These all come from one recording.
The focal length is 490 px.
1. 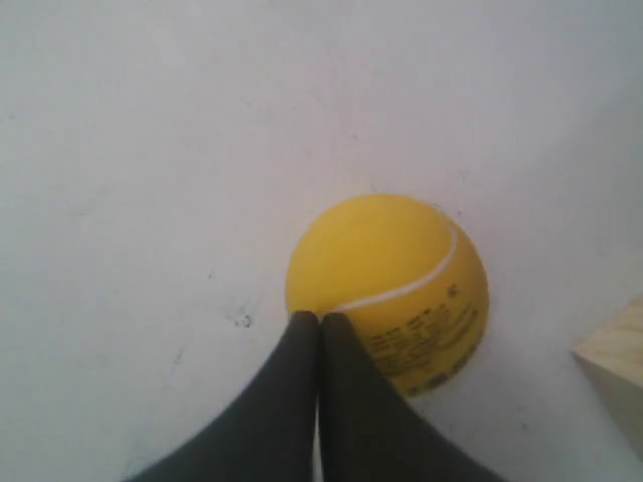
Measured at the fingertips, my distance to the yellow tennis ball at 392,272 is 3 centimeters.
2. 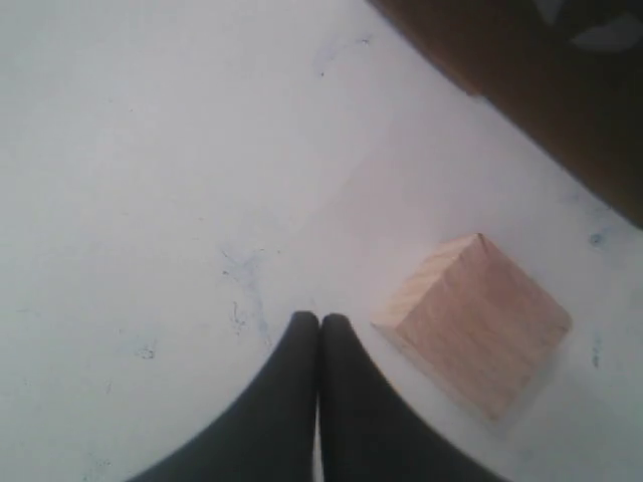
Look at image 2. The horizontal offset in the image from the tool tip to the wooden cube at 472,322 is 7 centimeters to the right.
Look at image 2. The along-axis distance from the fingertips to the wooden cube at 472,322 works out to 8 centimeters.
